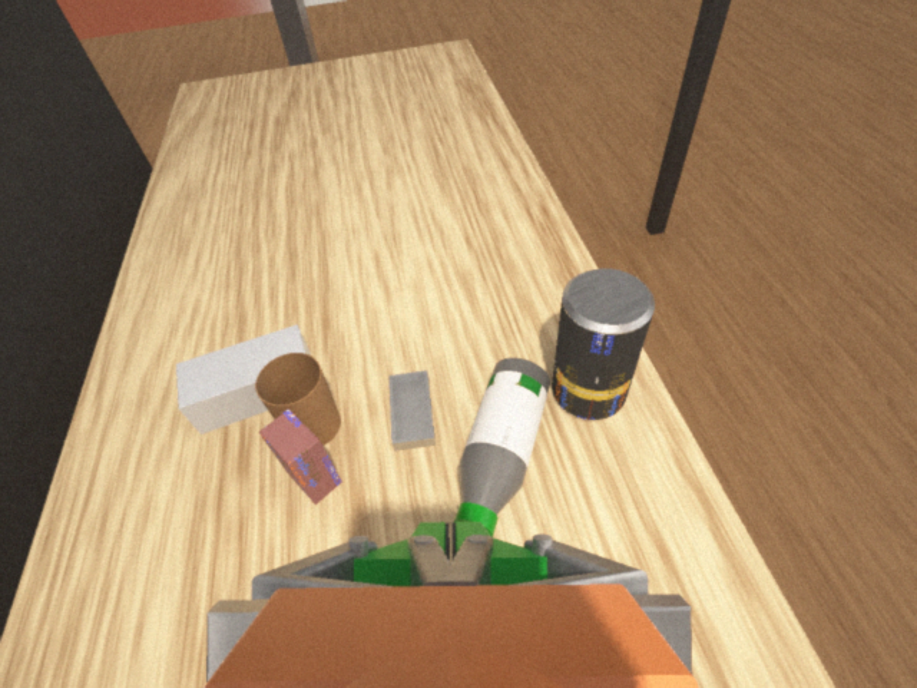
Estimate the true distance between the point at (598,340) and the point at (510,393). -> Approximately 3.3 inches.
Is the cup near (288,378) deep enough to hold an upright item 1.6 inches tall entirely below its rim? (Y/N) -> Y.
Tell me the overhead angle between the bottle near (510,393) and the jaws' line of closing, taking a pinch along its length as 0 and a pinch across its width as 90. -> Approximately 71 degrees.
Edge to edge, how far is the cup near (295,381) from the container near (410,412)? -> Approximately 1.8 inches.
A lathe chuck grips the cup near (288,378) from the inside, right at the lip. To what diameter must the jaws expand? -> Approximately 2.0 inches.
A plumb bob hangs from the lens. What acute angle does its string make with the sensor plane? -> Approximately 50 degrees.
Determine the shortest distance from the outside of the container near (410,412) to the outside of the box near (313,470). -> Approximately 1.9 inches.
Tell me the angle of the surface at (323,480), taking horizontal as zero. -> Approximately 90 degrees.
